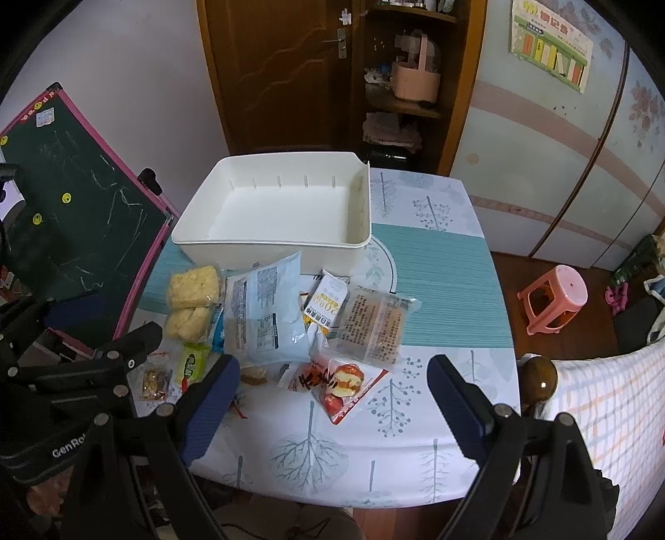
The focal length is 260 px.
Tell me the distance from the camera to the point at <139, 184>. Use centimeters. Answer: 55.8
the depth at the point at <509, 304>, in centimeters? Answer: 109.3
How far off is the point at <165, 347> from whoever took this picture, in centimeters? Answer: 33.5
